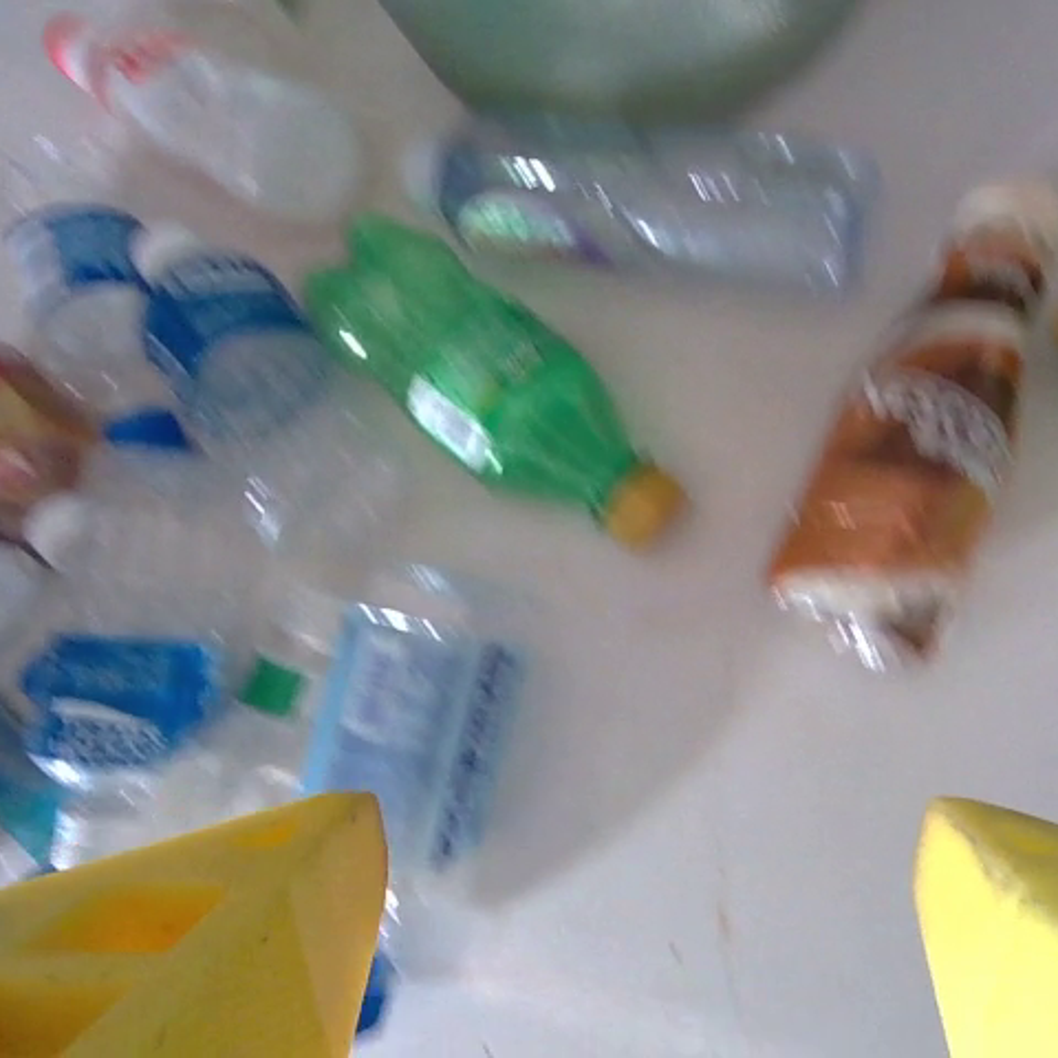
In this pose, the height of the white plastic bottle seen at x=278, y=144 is 5.6 centimeters.
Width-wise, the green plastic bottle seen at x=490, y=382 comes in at 5.6 centimeters.
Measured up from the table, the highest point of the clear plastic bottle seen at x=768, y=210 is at 4.8 centimeters.
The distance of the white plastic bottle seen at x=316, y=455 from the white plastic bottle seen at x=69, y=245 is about 15.6 centimeters.
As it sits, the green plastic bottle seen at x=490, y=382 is 5.8 centimeters tall.
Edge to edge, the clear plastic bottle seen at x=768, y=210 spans 4.9 centimeters.
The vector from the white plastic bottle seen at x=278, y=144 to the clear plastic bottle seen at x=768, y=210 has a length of 19.8 centimeters.
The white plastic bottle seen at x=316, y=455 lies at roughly 32.6 centimeters from the camera.
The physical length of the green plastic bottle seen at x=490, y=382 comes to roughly 15.3 centimeters.
